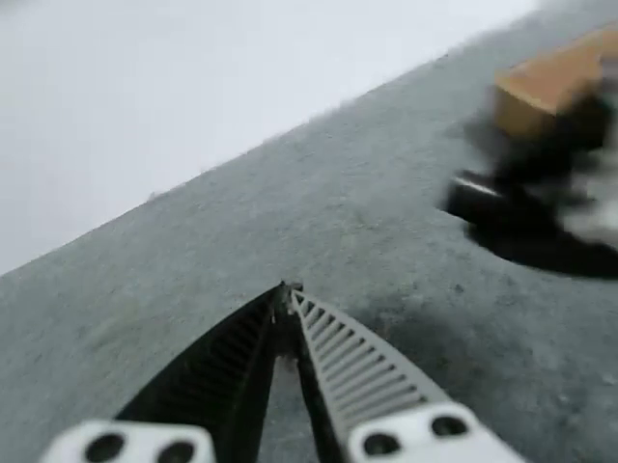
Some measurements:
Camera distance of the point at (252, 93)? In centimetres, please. 43 cm
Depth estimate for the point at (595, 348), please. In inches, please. 8 in
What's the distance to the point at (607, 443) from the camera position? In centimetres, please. 17 cm
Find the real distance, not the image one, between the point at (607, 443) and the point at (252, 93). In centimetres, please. 38 cm
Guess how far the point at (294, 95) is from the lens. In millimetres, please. 446 mm
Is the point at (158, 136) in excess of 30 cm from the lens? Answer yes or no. yes
